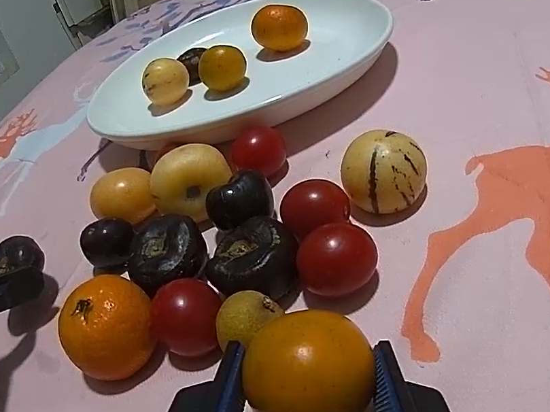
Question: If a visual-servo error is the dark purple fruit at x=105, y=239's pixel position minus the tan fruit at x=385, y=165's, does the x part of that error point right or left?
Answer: left

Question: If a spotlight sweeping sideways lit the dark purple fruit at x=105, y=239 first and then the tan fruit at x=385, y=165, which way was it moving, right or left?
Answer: right

